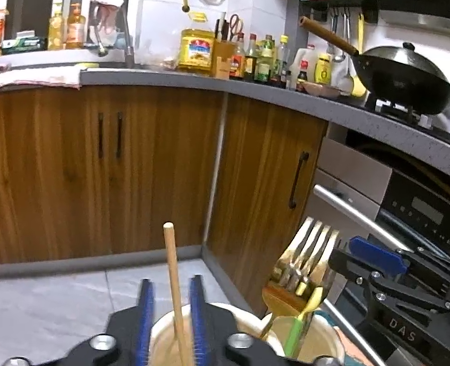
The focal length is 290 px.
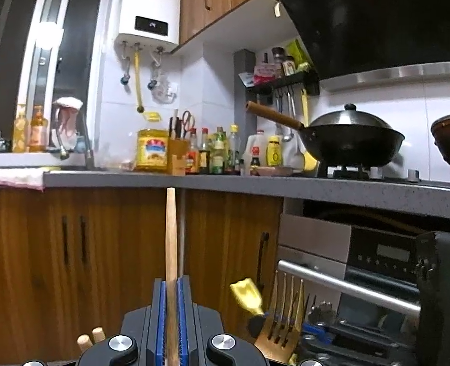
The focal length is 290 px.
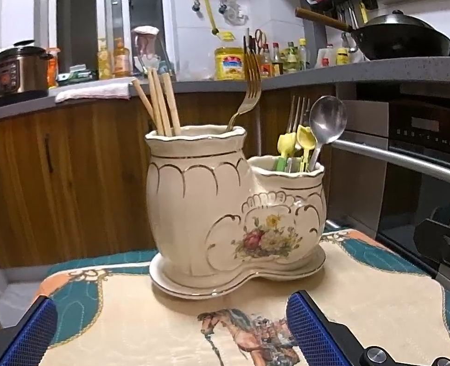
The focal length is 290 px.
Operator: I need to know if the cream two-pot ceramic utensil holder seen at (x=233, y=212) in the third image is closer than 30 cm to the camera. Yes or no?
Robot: Yes
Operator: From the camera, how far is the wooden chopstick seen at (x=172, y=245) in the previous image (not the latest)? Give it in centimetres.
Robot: Roughly 13.8 cm
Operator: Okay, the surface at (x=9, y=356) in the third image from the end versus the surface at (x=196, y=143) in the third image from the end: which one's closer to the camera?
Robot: The surface at (x=9, y=356) in the third image from the end
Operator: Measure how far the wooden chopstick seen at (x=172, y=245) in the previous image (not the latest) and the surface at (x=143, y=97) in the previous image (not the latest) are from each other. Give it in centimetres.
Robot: Roughly 151.8 cm
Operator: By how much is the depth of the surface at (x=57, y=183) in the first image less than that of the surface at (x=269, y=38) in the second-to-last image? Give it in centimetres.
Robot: 50.9 cm
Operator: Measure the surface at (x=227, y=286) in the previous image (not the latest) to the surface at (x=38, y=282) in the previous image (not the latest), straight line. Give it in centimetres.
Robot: Roughly 61.3 cm
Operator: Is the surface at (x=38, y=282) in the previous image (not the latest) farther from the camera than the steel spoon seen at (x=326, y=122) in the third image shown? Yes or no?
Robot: Yes
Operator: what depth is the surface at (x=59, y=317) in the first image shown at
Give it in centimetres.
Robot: Roughly 78.5 cm
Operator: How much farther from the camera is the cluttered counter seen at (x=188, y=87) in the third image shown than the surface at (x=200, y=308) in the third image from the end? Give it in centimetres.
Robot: 92.6 cm
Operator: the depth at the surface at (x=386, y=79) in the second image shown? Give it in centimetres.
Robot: Roughly 91.6 cm
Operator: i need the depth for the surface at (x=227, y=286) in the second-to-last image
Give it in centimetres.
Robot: Roughly 82.3 cm
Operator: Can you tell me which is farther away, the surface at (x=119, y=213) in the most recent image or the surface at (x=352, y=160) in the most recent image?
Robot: The surface at (x=119, y=213) in the most recent image
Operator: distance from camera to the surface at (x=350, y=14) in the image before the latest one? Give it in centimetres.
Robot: Roughly 86.4 cm
